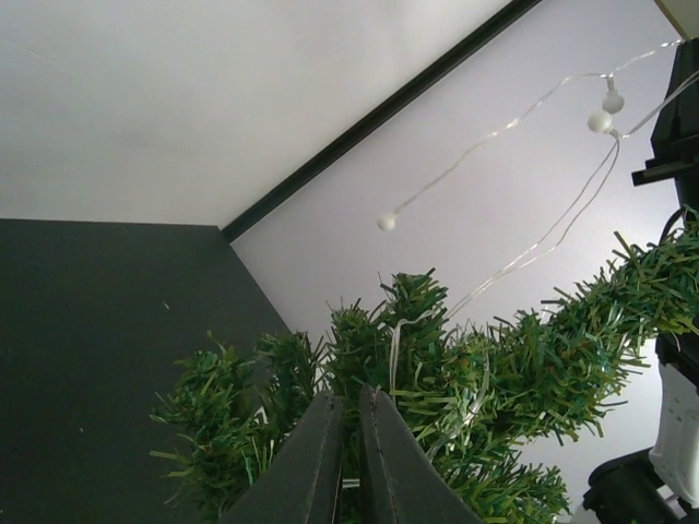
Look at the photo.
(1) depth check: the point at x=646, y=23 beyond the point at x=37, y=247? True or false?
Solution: true
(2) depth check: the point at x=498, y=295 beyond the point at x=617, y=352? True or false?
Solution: true
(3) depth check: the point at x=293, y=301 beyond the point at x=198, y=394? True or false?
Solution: true
